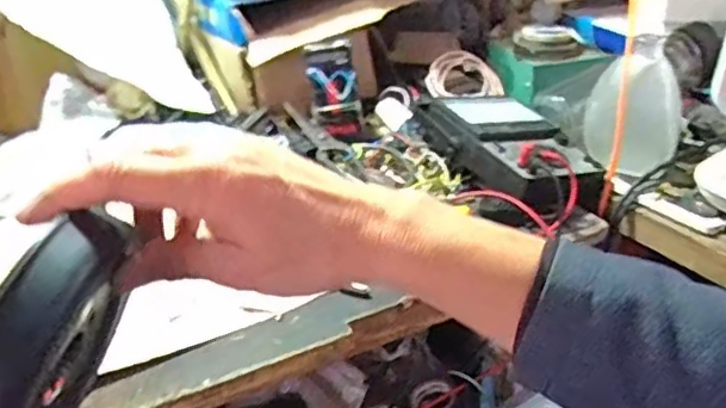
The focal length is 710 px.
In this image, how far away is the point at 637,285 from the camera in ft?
1.125

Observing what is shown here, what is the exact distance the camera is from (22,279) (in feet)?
0.953

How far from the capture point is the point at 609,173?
0.682 m

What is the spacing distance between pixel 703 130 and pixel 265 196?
57.6 cm

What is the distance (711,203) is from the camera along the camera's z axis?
1.965 ft

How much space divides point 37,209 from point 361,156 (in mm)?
455

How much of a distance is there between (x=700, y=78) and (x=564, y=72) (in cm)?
15.0

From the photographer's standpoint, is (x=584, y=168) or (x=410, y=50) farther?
(x=410, y=50)

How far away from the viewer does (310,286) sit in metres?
0.344

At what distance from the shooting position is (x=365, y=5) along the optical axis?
838mm

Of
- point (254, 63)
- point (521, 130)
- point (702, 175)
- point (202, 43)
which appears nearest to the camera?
point (702, 175)

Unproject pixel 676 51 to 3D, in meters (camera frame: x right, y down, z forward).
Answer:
(0.345, -0.165, 0.762)

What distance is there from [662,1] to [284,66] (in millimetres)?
446

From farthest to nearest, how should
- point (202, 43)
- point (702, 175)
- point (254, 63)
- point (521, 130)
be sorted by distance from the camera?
point (202, 43)
point (254, 63)
point (521, 130)
point (702, 175)

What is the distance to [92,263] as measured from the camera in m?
0.316

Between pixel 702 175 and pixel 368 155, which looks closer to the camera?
pixel 702 175

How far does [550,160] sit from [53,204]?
42.8 centimetres

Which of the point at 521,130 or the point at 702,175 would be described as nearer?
the point at 702,175

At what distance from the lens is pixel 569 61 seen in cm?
79.4

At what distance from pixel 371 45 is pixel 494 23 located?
17.8cm

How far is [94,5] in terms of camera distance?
38.28 inches

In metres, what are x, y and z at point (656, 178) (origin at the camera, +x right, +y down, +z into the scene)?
(0.291, -0.025, 0.677)

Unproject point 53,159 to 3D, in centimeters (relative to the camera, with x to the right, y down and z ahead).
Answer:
(-31.2, -4.1, 76.9)
